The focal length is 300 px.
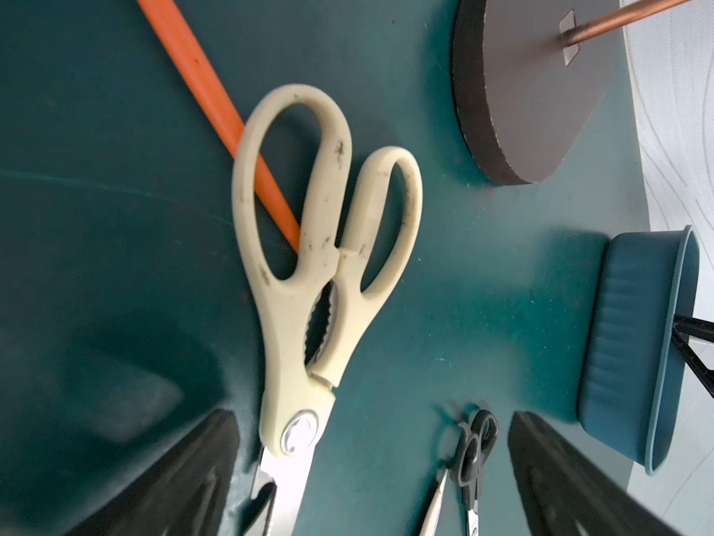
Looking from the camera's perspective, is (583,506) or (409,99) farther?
(409,99)

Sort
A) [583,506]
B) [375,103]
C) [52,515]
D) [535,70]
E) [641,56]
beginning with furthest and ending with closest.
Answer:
[641,56] → [535,70] → [375,103] → [52,515] → [583,506]

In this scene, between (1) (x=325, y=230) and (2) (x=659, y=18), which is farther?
(2) (x=659, y=18)

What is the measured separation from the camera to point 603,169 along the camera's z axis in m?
0.297

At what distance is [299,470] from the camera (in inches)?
4.62

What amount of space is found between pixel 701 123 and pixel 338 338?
0.515 m

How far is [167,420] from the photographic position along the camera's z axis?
3.80 inches

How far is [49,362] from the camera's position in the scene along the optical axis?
0.080 metres

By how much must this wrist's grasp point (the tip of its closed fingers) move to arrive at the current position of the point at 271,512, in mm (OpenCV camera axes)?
(-37, 35, 17)

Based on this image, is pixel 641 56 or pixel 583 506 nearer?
pixel 583 506

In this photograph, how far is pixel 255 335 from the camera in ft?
0.356

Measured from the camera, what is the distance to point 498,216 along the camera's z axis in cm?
19.0

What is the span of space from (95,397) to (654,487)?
2.664ft

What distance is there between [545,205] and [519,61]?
113 millimetres

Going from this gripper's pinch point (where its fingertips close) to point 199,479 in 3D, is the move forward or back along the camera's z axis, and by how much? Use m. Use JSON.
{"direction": "back", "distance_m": 0.018}

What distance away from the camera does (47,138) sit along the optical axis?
2.95 inches

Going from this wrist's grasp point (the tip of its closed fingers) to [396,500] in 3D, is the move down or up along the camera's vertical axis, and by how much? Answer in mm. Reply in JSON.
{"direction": "down", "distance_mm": 68}

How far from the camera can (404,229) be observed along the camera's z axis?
0.448 feet

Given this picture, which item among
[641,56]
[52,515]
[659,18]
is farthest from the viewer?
[641,56]

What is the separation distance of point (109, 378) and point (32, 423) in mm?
16

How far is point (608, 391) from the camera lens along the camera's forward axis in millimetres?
284

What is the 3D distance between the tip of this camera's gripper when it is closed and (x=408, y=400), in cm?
6.9

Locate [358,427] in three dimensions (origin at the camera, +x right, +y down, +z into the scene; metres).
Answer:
(0.001, 0.069, 0.141)

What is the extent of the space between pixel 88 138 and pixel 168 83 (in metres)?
0.024

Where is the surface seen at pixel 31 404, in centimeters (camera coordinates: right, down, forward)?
(-8.0, 3.1, 7.9)

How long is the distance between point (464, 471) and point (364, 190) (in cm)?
17.8

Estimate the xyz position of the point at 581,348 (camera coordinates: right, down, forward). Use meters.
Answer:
(0.242, 0.081, 0.310)
